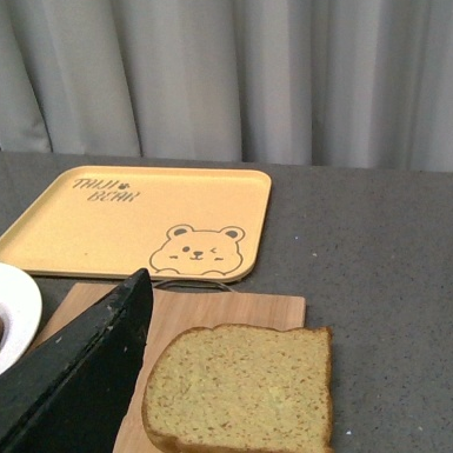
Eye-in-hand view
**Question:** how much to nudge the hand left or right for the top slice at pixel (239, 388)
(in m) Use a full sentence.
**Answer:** Seen from the wrist camera, the top slice at pixel (239, 388) is offset from the fingertips by 0.055 meters to the left.

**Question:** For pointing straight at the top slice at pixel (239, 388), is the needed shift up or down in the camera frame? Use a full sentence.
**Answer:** In my own camera frame, to point at the top slice at pixel (239, 388) I have to go down.

